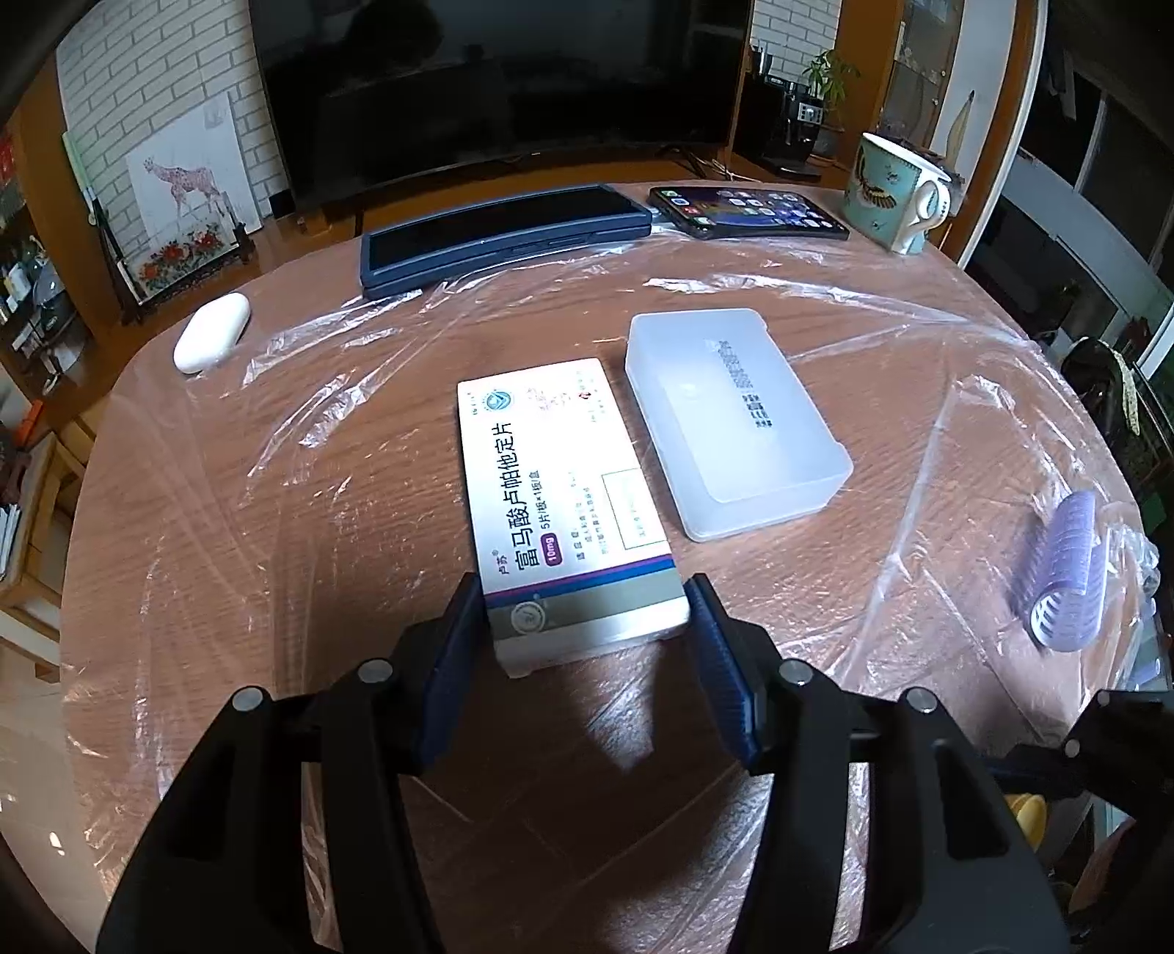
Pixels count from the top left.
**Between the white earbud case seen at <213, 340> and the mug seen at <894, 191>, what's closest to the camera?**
the white earbud case

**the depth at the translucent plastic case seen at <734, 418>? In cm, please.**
Around 12.8 centimetres.

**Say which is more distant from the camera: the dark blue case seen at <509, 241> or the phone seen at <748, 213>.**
My answer is the phone.

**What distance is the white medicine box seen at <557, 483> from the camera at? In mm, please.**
Approximately 120 millimetres.

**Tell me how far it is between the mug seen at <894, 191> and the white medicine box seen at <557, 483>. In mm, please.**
Just about 342 millimetres.

